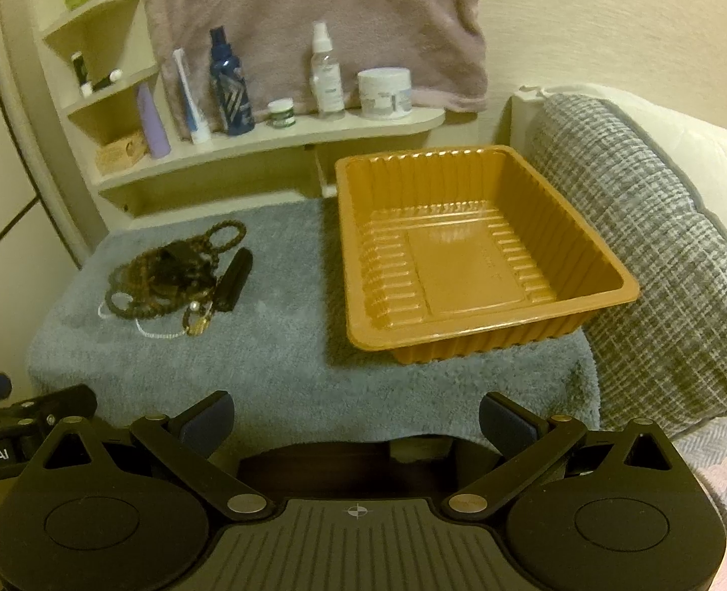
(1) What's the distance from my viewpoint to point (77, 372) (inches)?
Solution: 11.4
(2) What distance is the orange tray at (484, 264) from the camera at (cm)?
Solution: 34.1
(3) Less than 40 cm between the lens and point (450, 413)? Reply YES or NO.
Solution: YES
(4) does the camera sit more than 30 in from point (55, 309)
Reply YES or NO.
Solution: NO
